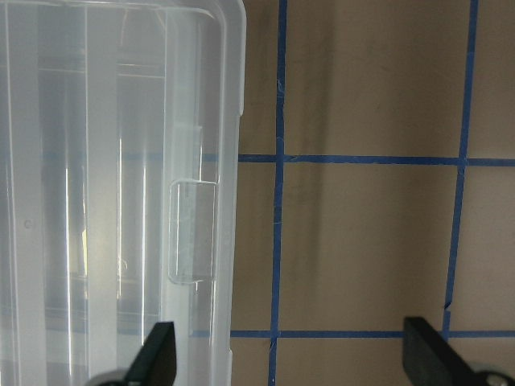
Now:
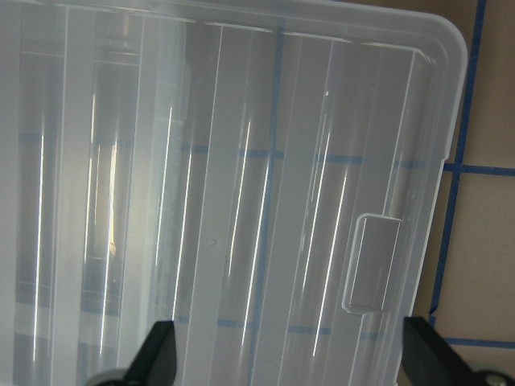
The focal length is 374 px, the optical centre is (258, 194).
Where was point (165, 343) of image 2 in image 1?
on the gripper
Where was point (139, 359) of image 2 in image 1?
on the gripper
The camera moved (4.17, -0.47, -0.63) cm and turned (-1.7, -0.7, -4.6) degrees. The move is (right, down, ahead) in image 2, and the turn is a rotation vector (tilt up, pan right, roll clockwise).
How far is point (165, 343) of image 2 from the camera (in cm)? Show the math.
Same point in image 1: it moves with the camera, so can't triangulate
Estimated depth ≈ 13.2 cm
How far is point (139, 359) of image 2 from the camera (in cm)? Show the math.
Same point in image 1: it moves with the camera, so can't triangulate
Estimated depth ≈ 11.8 cm
